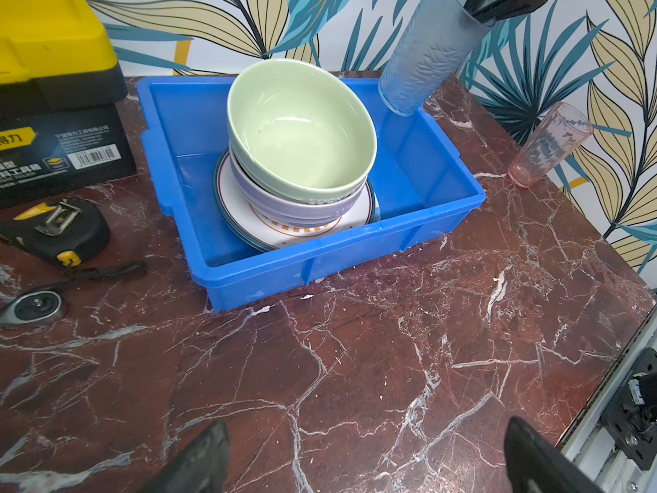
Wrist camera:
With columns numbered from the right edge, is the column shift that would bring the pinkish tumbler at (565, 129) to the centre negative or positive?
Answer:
Positive.
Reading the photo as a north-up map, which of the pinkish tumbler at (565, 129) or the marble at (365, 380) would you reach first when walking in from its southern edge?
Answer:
The marble.
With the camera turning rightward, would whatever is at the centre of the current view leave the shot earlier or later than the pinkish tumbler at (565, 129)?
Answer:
Earlier.
